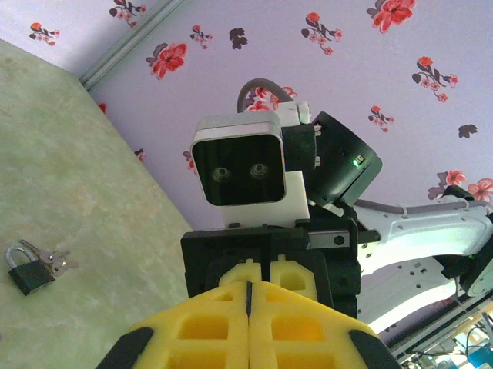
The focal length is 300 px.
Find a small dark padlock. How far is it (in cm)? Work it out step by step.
Pixel: (29, 276)
Edges: (9, 247), (39, 287)
Apparent span = √((39 - 9)² + (287 - 247)²) = 50 px
Real span ≈ 5.1 cm
Distance = focal length × real span / apparent span = 300 × 5.1 / 50 = 30.6 cm
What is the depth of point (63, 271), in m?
0.335
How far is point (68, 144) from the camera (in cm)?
52.9
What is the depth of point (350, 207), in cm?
27.3
